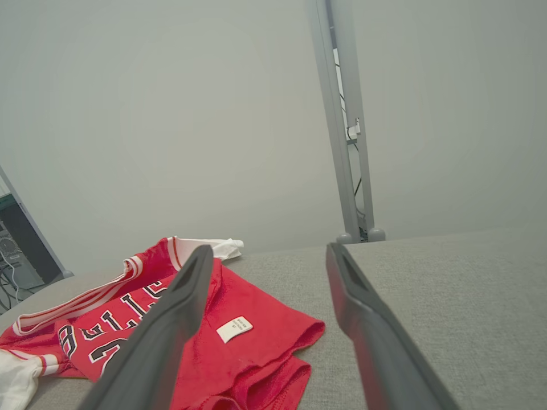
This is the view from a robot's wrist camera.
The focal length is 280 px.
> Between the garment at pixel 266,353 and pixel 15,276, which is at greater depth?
pixel 15,276
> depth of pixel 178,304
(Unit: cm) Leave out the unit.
7.4
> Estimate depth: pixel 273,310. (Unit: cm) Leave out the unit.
28.3
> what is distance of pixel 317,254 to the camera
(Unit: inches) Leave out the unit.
15.8
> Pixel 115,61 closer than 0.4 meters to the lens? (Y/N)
N
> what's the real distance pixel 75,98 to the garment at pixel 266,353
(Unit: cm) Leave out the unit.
76.9
